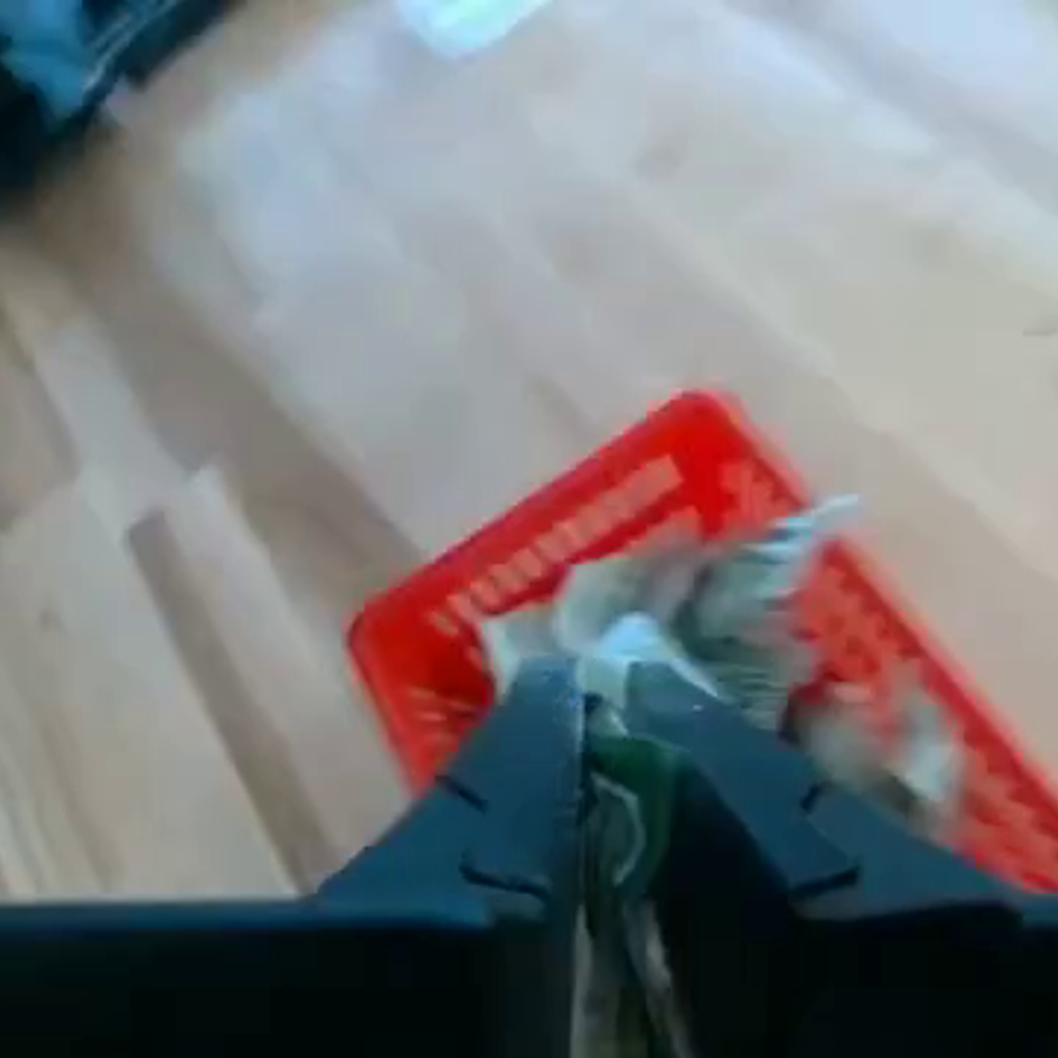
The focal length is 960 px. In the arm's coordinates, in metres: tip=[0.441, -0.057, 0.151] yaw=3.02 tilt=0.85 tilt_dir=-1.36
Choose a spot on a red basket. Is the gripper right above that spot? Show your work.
Red basket: at (686, 474)
Going straight down, the gripper lands at: (769, 847)
Offset right in the image ~ -0.008 m
Offset up in the image ~ 0.089 m
Image right, in the arm's axes = (cos(yaw), sin(yaw)) = (cos(3.02), sin(3.02)) = (-0.993, 0.121)
Image up, in the arm's axes = (-sin(yaw), cos(yaw)) = (-0.121, -0.993)
Move = offset right * image right + offset up * image up = -0.008 * (-0.993, 0.121) + 0.089 * (-0.121, -0.993) = (-0.003, -0.089) m
Goal = tip + move = (0.441, -0.057) + (-0.003, -0.089) = (0.438, -0.146) m
Length of the move = sqrt((-0.003)**2 + (-0.089)**2) = 0.089 m
Lined up (within 0.02 m)? 0.089 >= 0.02, so no
